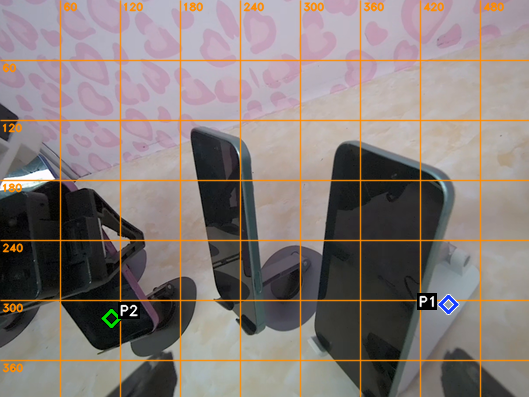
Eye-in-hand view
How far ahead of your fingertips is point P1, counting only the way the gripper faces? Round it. 10cm.
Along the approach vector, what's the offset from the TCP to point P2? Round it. 13cm.
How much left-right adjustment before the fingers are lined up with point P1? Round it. 11cm to the right.
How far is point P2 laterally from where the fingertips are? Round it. 17cm to the left.
